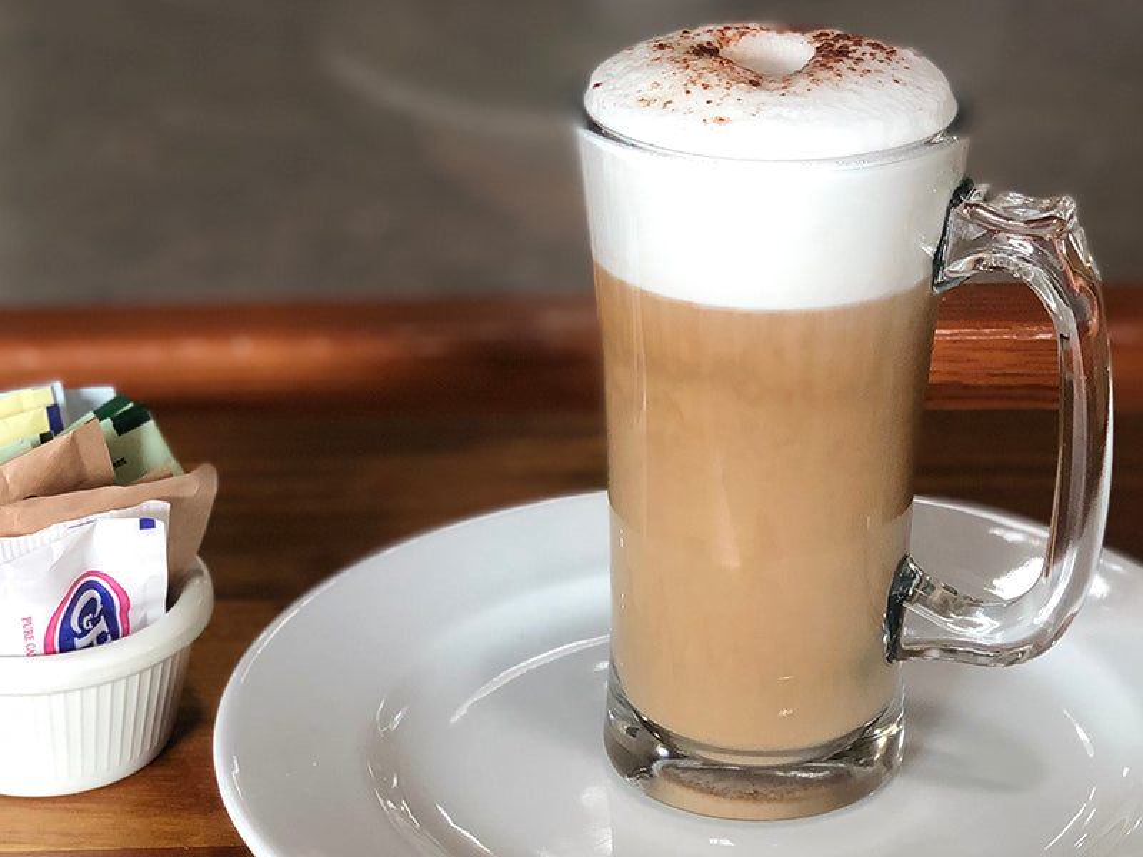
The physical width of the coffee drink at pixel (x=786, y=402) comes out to 10.5 centimetres.
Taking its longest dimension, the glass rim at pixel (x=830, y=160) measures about 7.7 centimetres.
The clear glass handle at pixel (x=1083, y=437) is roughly 4.9 centimetres across.
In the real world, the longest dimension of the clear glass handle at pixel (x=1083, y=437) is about 9.9 centimetres.
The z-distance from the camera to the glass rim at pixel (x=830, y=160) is 46.0 centimetres.
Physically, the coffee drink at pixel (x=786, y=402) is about 16.7 centimetres in length.
